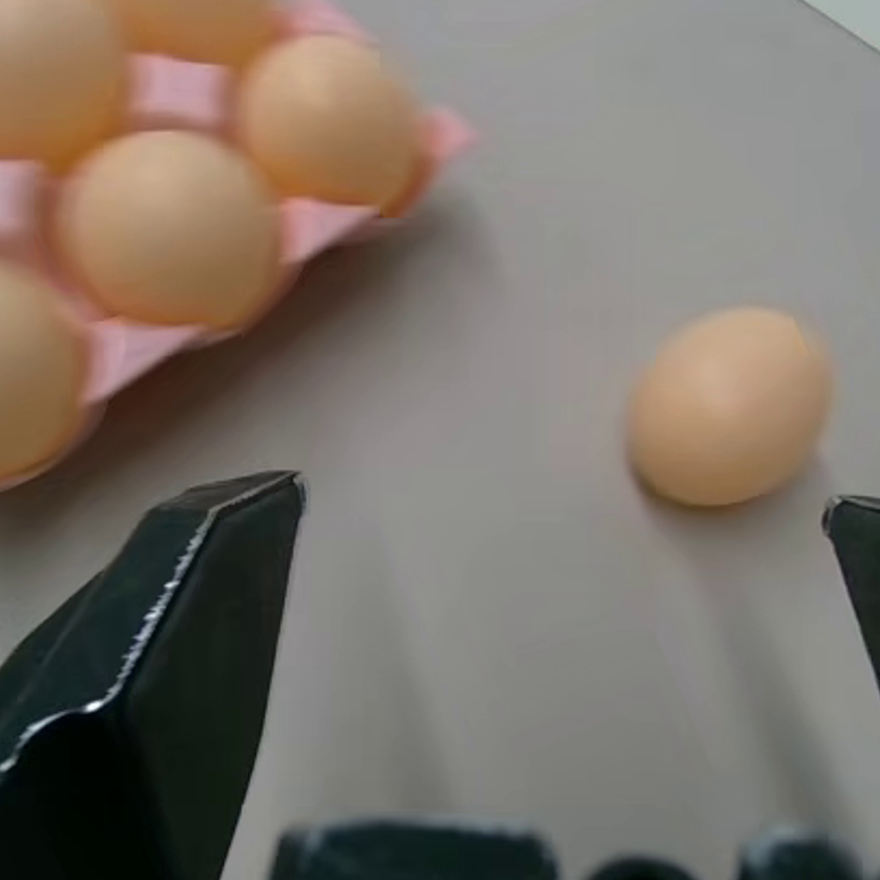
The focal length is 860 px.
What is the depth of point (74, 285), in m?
0.158
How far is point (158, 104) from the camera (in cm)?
18.0
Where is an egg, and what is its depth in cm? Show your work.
Pixel: (730, 400)
Edges: (730, 311), (730, 503)
Apparent size = 503 - 311 = 192 px
Actual size: about 3.9 cm
Depth = focal length * actual size / apparent size = 860 * 3.9 / 192 = 17.5 cm
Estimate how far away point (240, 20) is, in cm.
19.1
